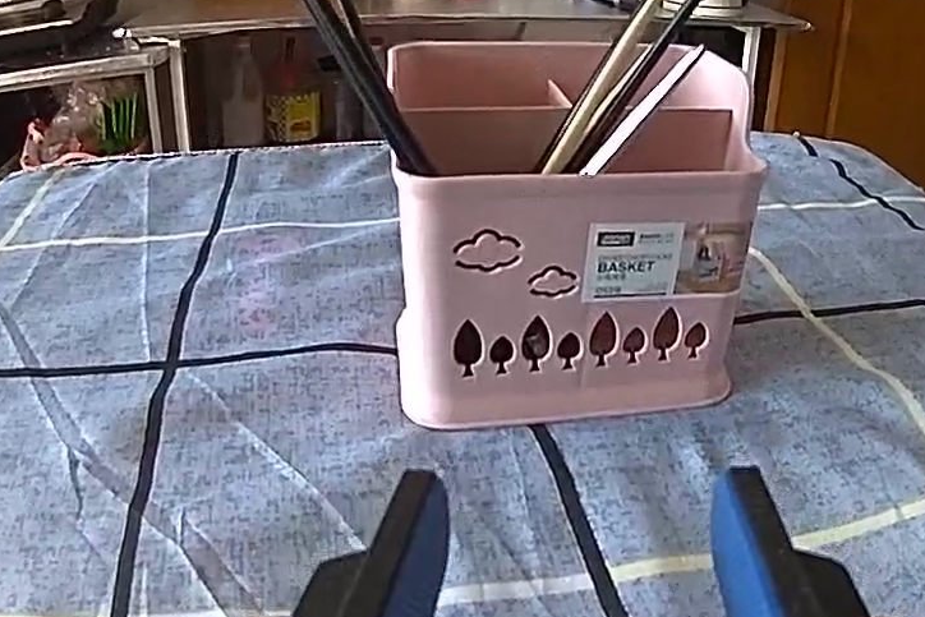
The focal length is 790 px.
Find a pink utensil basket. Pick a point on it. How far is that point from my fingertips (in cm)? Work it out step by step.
Where the fingertips would meet: at (574, 493), depth ~ 13.1 cm
Pink utensil basket: at (555, 294), depth ~ 31.0 cm
Forward = object depth - fingertip depth = 31.0 - 13.1 = 17.9 cm
Right of the fingertips ~ -0.8 cm
Down from the fingertips ~ -3.2 cm
Total distance = sqrt(forward**2 + right**2 + down**2) = sqrt(17.9**2 + (-0.8)**2 + (-3.2)**2) = 18.2 cm
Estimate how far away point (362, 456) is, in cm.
29.4
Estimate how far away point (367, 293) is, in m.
0.41
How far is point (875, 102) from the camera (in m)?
1.62
